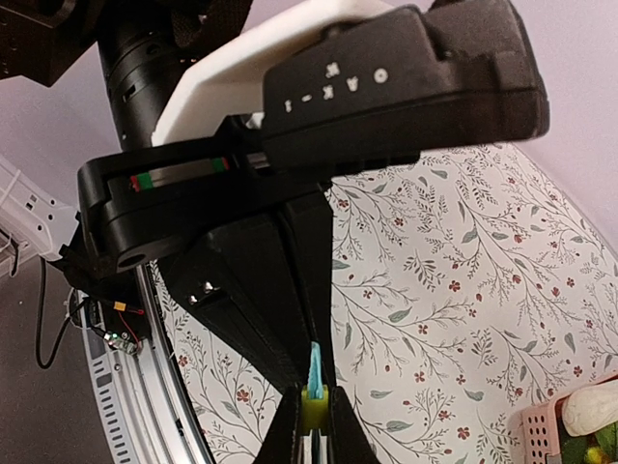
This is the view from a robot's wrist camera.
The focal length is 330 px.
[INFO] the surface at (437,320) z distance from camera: 40 cm
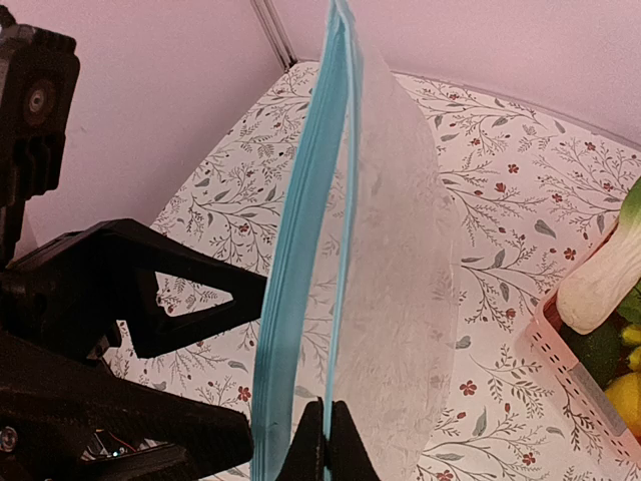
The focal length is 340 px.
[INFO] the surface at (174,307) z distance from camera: 47 cm
